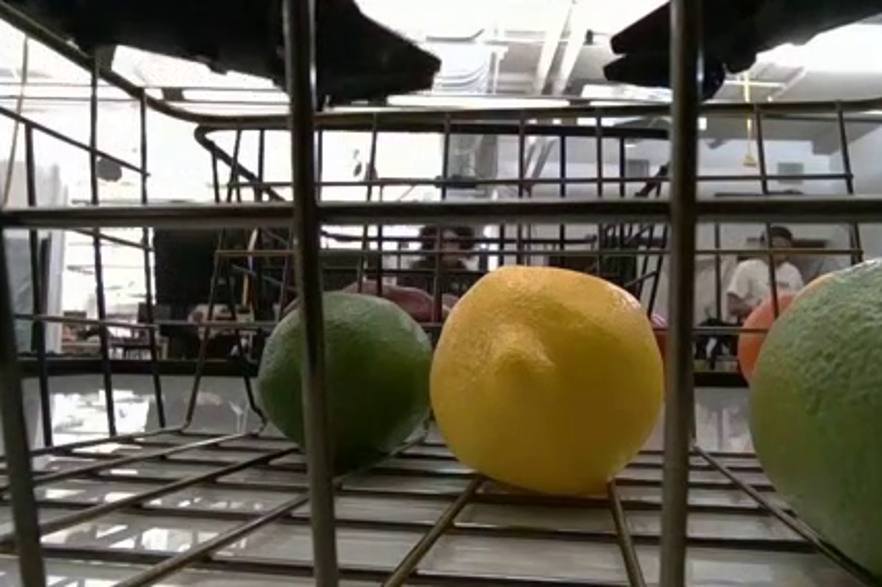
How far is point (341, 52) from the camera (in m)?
0.409
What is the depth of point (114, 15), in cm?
40.0
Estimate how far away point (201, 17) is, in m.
0.403
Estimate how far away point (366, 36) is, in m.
0.411
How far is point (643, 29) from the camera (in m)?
0.448
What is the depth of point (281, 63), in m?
0.368
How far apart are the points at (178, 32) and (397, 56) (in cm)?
13.2
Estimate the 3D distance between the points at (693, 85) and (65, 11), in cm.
42.8
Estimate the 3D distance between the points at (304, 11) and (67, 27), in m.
0.163
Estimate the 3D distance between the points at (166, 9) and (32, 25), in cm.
9.1
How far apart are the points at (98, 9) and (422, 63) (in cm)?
19.3
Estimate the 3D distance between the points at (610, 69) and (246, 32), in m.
0.261
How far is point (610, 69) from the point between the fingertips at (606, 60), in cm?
2.6
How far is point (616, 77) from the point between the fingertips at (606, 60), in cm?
2.8
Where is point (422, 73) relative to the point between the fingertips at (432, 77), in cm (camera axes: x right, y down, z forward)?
-0.5, 0.7, -3.0
